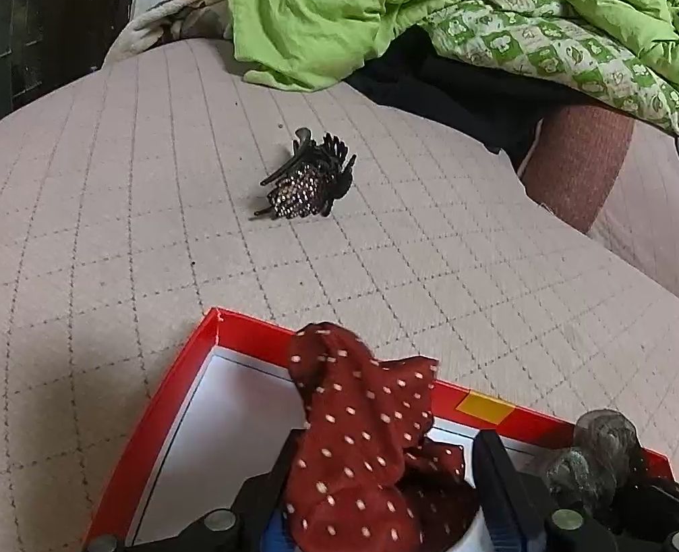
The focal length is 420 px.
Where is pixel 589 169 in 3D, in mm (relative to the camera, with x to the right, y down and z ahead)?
(307, -146, 444)

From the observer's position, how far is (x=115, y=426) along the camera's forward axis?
142 mm

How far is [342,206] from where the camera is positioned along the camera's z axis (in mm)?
303

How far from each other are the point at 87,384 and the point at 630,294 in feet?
1.57

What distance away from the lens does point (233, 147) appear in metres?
0.32

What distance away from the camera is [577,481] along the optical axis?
13.3 centimetres

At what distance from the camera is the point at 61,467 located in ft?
0.40

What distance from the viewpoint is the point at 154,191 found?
25.8 centimetres

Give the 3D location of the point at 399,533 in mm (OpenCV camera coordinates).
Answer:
(12, 57, 80)

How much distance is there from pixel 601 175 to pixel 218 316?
49.0 cm

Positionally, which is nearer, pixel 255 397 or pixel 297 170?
pixel 255 397

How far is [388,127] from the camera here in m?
0.42

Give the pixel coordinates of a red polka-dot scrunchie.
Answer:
(364,461)

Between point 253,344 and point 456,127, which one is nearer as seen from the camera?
point 253,344

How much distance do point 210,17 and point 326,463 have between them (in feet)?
1.93

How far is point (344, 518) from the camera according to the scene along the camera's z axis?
8.0 centimetres

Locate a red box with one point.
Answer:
(156, 416)

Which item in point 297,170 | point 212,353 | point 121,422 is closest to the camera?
point 121,422

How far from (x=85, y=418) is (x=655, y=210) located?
0.61 meters
